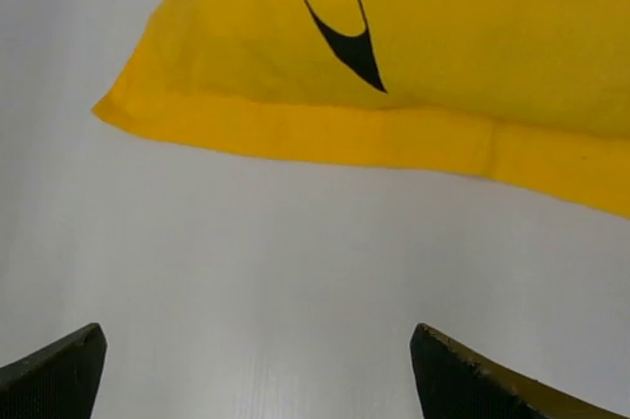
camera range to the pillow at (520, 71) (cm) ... 25.7
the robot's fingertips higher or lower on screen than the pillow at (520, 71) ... lower
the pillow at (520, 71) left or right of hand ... right
